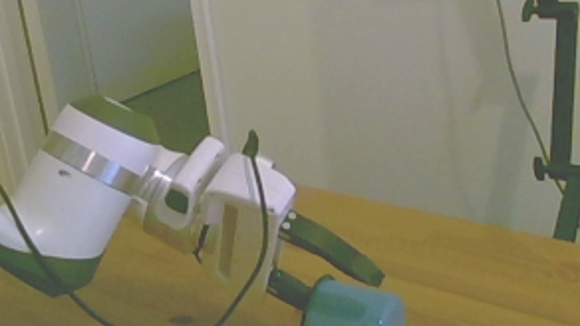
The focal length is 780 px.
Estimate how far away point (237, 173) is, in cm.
69.3
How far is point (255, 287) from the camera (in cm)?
78.3
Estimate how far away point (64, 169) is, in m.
0.670
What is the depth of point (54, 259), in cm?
65.6
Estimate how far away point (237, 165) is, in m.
0.700
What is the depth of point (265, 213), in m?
0.685
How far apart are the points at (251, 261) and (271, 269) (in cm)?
5.2
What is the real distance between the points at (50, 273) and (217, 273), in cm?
20.9
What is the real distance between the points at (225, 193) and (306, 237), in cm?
8.4
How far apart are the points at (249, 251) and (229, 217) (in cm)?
4.3
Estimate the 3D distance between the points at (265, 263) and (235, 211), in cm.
7.2
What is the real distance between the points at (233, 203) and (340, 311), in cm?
16.2
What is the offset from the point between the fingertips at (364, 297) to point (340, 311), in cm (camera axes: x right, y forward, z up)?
-1.8, 3.2, -2.3
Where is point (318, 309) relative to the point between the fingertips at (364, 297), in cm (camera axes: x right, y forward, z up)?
-3.9, 3.5, -2.2
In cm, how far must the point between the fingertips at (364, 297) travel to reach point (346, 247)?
6.2
